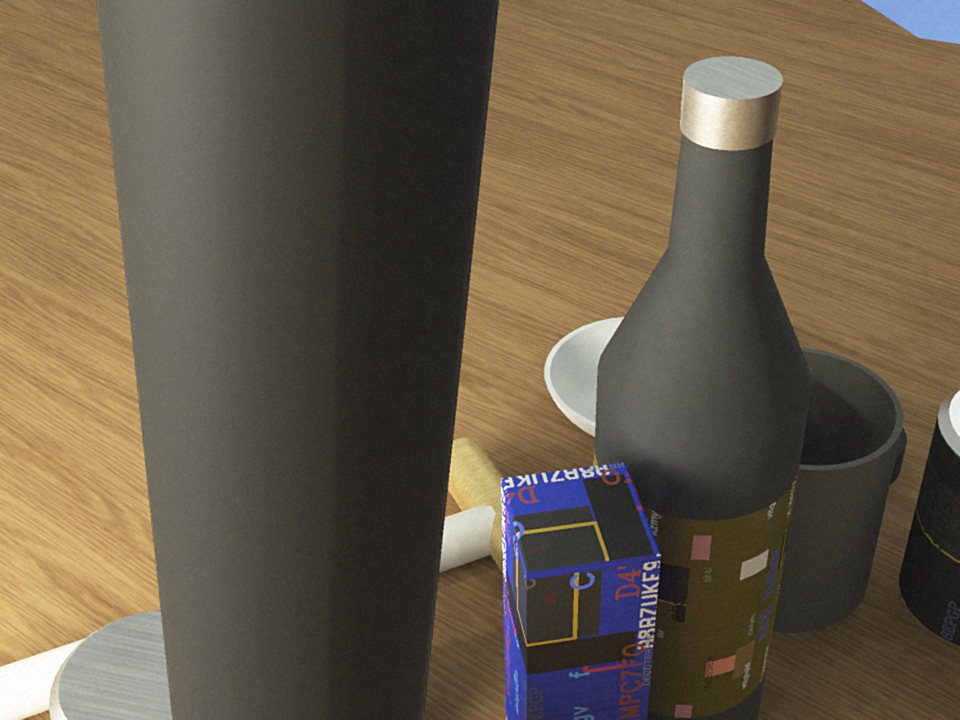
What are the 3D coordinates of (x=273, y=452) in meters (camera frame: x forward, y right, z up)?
(0.220, -0.034, -0.015)

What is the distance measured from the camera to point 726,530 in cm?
47.2

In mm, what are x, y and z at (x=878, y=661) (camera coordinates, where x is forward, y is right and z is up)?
(606, 182, -137)

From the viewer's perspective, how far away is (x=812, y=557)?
0.590 m

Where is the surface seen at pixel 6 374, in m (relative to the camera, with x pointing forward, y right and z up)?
(0.793, -0.282, -0.009)

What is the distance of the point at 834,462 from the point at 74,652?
371mm

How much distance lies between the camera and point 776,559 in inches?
19.70

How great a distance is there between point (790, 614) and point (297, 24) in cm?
49.9

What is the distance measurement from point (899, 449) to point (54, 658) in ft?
1.404

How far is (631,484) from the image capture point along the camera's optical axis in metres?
0.443

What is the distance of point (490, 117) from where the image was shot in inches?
40.99

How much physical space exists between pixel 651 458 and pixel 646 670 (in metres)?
0.072

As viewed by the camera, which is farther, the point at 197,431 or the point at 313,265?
the point at 197,431

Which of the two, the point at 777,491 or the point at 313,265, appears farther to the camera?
the point at 777,491

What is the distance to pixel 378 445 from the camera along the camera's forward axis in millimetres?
226

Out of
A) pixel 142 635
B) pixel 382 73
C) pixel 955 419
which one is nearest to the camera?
pixel 382 73

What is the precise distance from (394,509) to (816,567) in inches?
15.66

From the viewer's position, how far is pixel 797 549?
588 mm

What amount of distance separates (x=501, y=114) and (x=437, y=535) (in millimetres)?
814

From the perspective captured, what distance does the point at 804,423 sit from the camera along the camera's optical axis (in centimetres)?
46.9

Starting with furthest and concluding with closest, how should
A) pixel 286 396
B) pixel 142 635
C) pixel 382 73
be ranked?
pixel 142 635 → pixel 286 396 → pixel 382 73

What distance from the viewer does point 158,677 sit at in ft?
1.490

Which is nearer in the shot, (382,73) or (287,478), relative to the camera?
(382,73)
